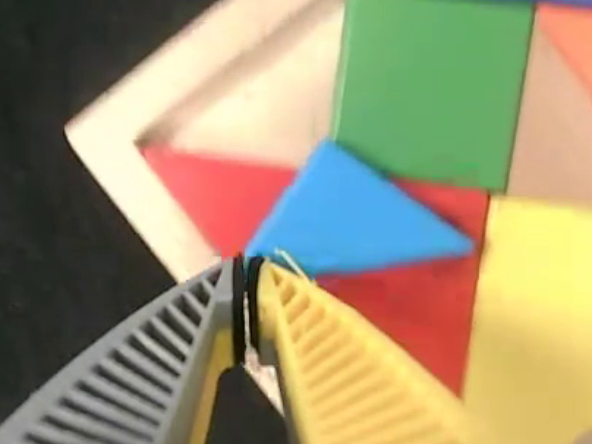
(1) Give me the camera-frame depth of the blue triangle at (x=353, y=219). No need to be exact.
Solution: 13 centimeters
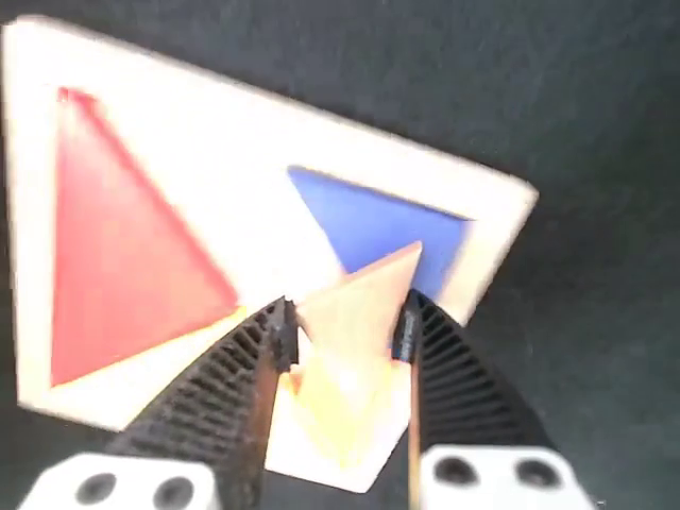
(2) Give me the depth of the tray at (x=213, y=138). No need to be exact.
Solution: 12 centimeters
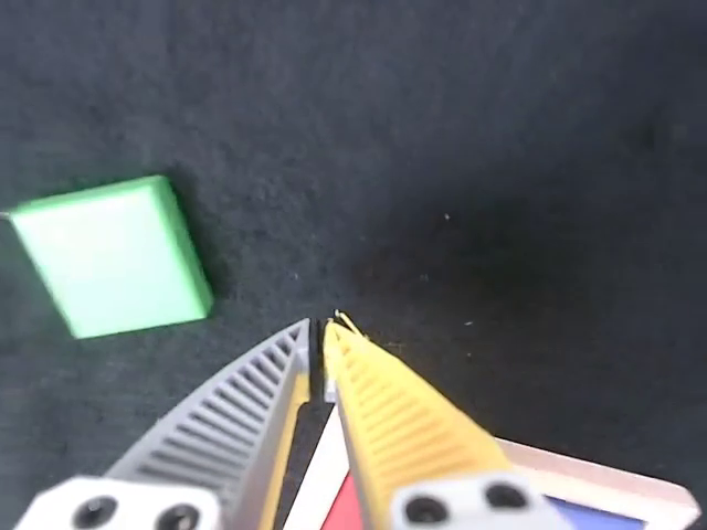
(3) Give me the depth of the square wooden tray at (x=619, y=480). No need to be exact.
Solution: 15 centimeters
